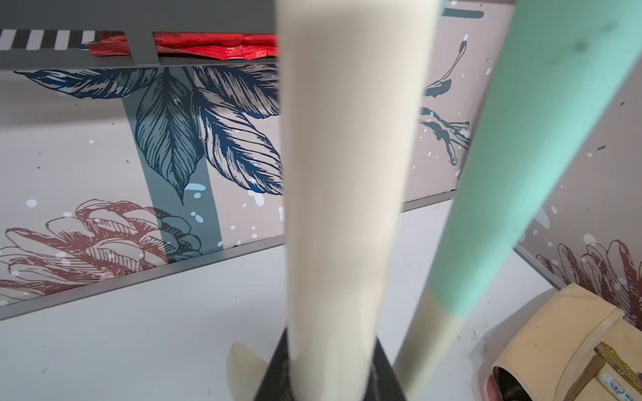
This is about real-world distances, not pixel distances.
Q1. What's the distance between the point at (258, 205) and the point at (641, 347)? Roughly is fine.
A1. about 60 cm

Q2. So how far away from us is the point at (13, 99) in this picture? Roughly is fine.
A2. about 30 cm

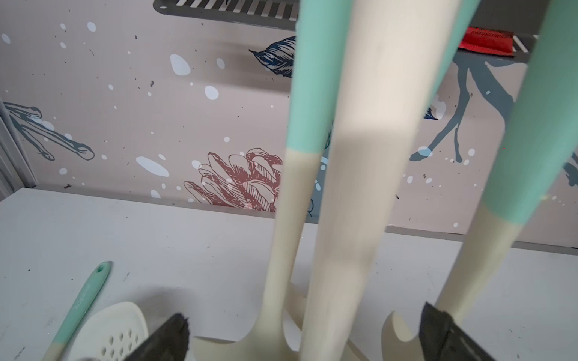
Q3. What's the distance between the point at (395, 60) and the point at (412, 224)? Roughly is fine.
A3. about 56 cm

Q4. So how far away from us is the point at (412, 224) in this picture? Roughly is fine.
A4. about 53 cm

